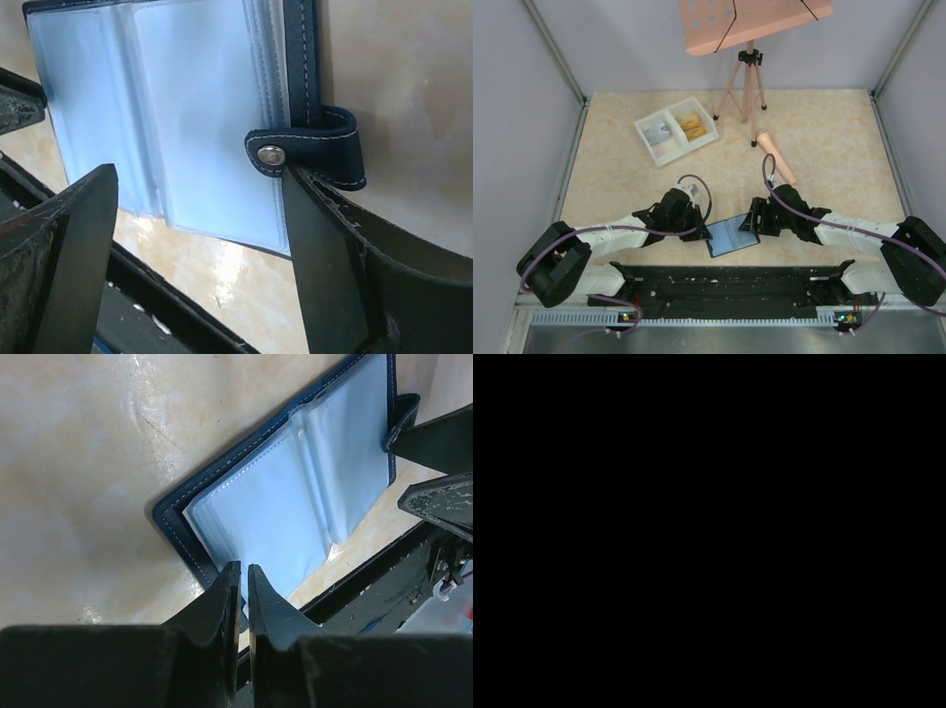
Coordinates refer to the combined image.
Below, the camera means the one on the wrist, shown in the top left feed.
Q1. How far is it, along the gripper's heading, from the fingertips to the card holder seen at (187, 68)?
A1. 1.4 inches.

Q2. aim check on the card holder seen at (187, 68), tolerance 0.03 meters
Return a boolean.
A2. True

